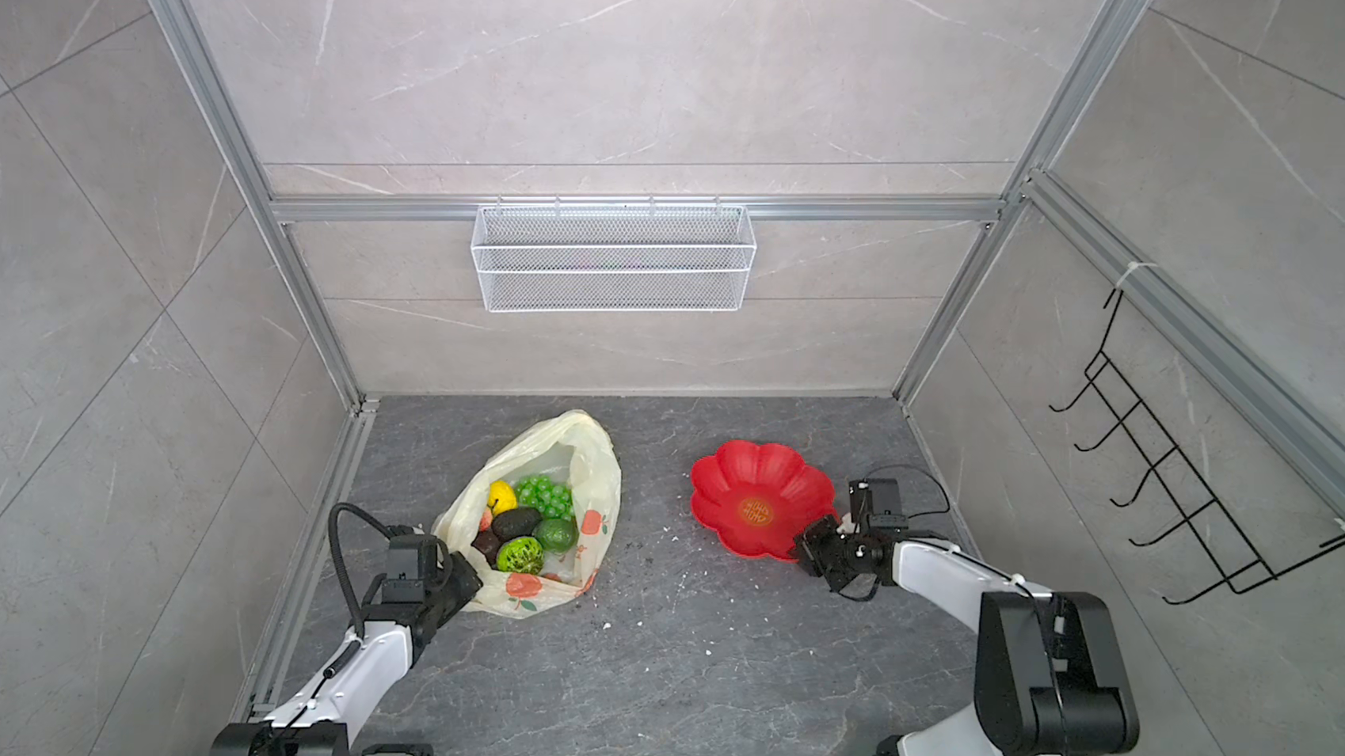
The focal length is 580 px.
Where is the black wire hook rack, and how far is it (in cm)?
(1152, 448), 72.4 cm
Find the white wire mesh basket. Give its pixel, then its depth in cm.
(535, 256), 91.8 cm
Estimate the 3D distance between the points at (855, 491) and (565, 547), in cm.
45.6
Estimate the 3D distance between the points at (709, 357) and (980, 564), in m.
0.706
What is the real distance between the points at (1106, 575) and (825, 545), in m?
0.363
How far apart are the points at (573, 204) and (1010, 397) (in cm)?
80.5
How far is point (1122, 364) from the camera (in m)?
0.763
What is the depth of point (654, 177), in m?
0.909
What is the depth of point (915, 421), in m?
1.257
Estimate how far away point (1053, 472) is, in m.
0.890
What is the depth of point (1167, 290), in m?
0.679
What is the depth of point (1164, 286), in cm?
68.6
